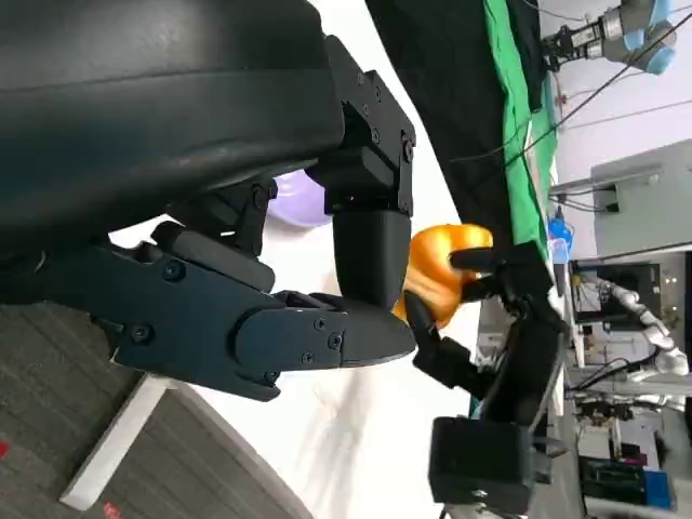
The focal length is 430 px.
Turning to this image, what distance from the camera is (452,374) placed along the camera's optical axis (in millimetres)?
322

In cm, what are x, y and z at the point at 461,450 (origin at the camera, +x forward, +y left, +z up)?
(24.1, -6.2, -10.8)

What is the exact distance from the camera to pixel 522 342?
286 mm

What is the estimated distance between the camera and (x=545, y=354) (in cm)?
27.8

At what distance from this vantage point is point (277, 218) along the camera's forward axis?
13.47 inches

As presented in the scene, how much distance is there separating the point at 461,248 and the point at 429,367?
0.312 feet

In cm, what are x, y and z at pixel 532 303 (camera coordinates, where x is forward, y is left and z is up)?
(29.2, -12.4, -2.9)

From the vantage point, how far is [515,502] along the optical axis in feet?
0.777

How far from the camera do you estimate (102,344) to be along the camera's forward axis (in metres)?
0.832

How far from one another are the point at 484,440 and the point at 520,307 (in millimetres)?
100

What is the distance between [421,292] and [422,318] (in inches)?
0.78

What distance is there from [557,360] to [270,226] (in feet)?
0.750

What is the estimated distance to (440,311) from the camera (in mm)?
333

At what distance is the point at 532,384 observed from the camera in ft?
0.883

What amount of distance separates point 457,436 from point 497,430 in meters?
0.023

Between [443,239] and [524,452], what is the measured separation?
0.524 feet

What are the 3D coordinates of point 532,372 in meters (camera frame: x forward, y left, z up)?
(0.273, -0.116, -0.072)

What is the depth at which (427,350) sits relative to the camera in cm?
32.7
